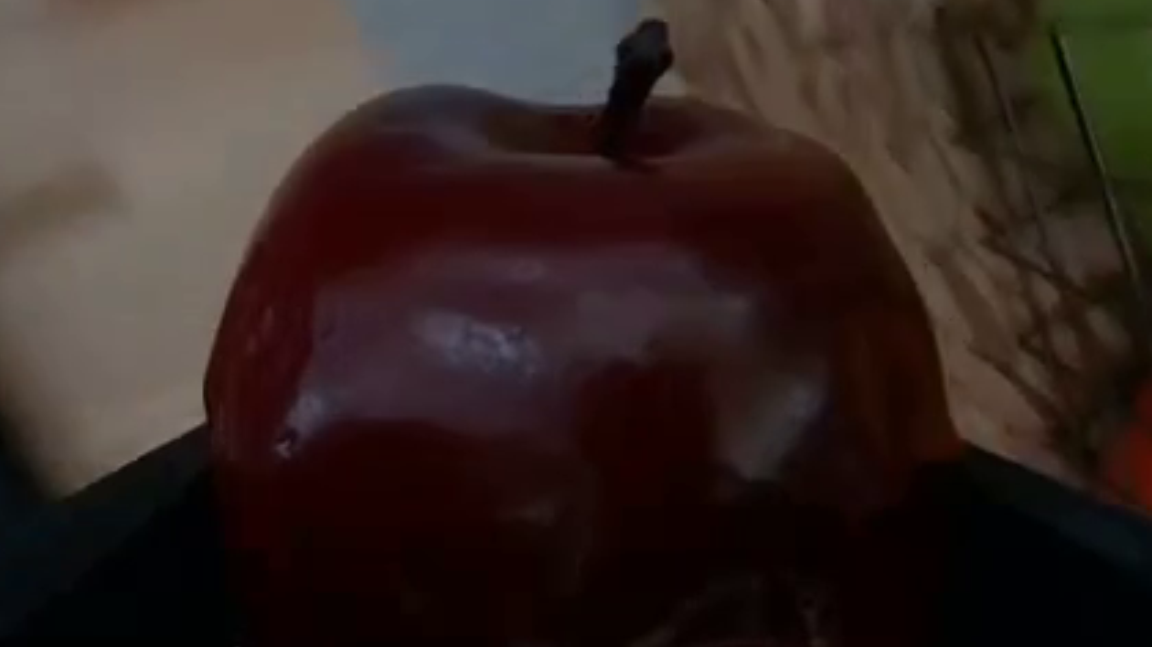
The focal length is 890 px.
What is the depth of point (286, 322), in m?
0.07
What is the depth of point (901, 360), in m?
0.08
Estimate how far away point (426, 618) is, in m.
0.07
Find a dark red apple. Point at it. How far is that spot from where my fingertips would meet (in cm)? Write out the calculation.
Where the fingertips would meet: at (576, 459), depth ≈ 11.0 cm
Dark red apple: at (577, 393), depth ≈ 6.8 cm
Ahead = object depth − fingertip depth = 6.8 − 11.0 = -4.2 cm
Right of the fingertips ≈ -0.4 cm
Down from the fingertips ≈ -1.2 cm
Straight-line distance = √(ahead² + right² + down²) = √((-4.2)² + (-0.4)² + (-1.2)²) = 4.4 cm
